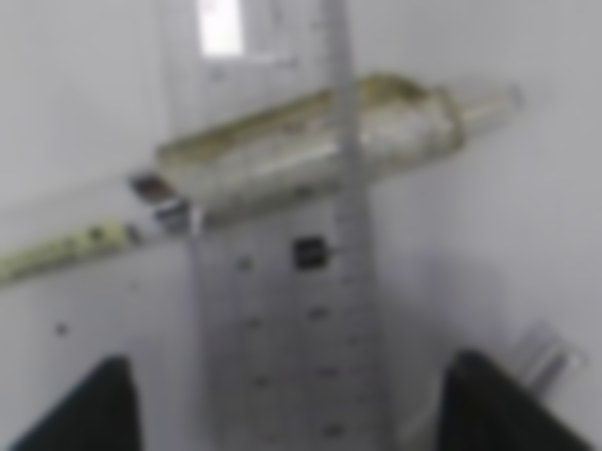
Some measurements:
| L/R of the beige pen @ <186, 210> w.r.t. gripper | left |
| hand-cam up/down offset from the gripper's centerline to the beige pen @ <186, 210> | up by 2.6 centimetres |
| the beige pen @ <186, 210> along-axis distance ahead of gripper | 0.9 centimetres |
